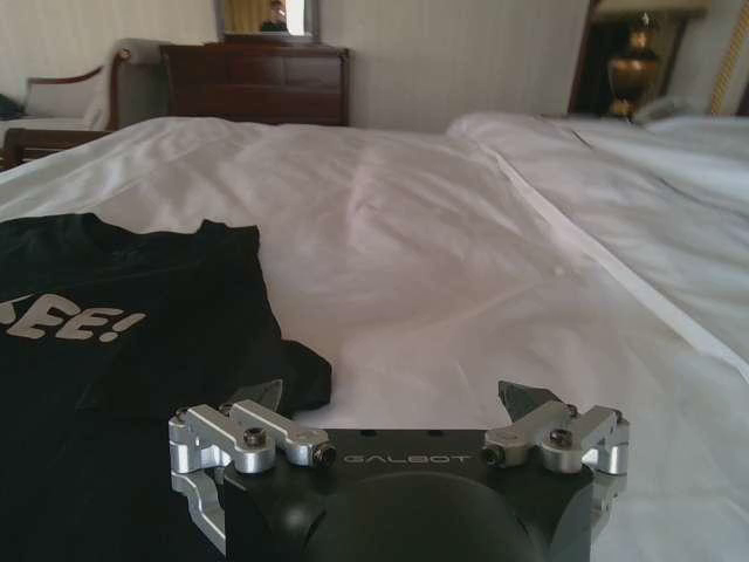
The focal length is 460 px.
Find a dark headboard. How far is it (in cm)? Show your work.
Pixel: (263, 82)
Opposite edges: (169, 81), (348, 84)
Size in pixels = √((348 - 169)² + (84 - 81)²) = 179 px
Real size ≈ 111.2 cm
Depth = focal length · real size / size in pixels = 460 · 111.2 / 179 = 285.8 cm
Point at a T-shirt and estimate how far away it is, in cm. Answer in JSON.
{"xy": [129, 328], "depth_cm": 40.2}
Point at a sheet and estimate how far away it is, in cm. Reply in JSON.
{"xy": [414, 266], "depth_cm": 54.2}
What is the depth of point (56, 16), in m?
3.09
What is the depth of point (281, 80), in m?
2.81
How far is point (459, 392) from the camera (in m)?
0.33
